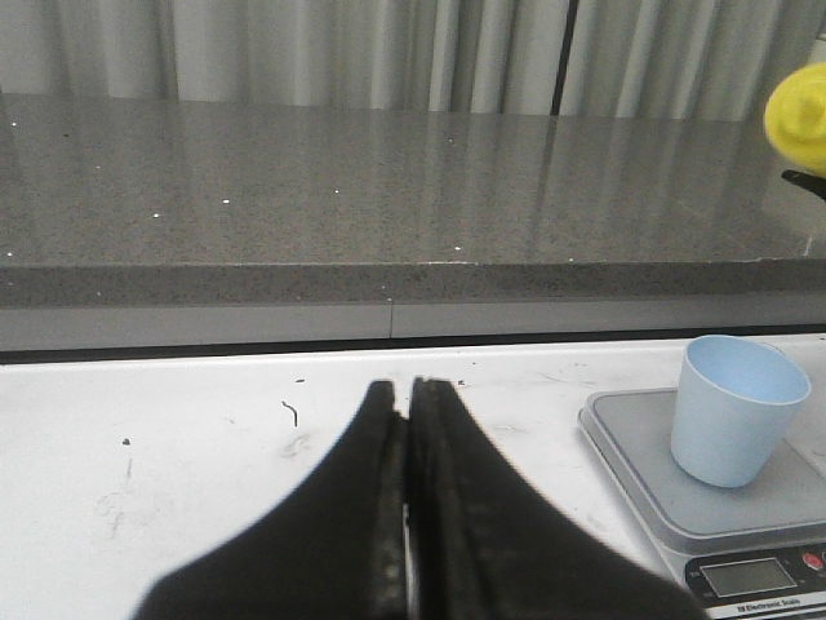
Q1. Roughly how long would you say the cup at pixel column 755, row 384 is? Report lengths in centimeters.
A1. I make the cup at pixel column 755, row 384 about 10.1 centimeters.

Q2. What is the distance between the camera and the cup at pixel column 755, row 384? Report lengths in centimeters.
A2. Roughly 42.6 centimeters.

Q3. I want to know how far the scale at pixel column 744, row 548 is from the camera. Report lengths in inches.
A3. That's 15.8 inches.

